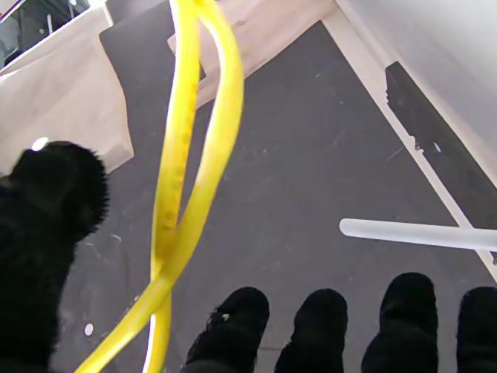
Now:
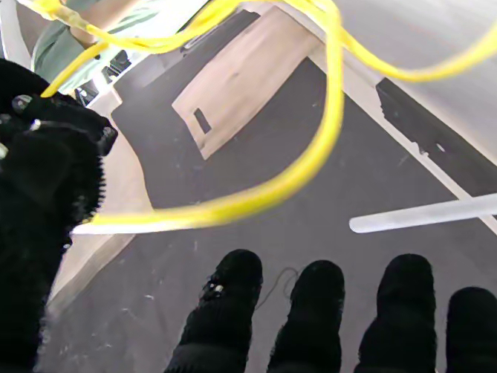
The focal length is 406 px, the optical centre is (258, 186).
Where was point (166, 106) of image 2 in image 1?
[161, 40]
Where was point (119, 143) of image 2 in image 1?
[105, 71]
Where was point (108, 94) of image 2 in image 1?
[99, 11]
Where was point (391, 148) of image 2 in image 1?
[387, 138]
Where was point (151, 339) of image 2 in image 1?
[107, 280]
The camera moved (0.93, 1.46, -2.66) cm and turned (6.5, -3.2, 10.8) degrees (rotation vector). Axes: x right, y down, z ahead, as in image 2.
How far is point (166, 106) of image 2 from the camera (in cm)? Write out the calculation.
Match in image 1: (161, 40)
Lens distortion: small
Without the rotation = (161, 40) rotated by (-6.5, 3.2, -10.8) degrees = (167, 109)
Parallax in y = 109 - 106 = 3 px, too small to triangulate
Depth by eye ≈ 104.1 cm
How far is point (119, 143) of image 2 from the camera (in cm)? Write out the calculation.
Match in image 1: (105, 71)
Lens distortion: small
Without the rotation = (105, 71) rotated by (-6.5, 3.2, -10.8) degrees = (119, 148)
Parallax in y = 148 - 143 = 5 px, too small to triangulate
Depth by eye ≈ 109.1 cm
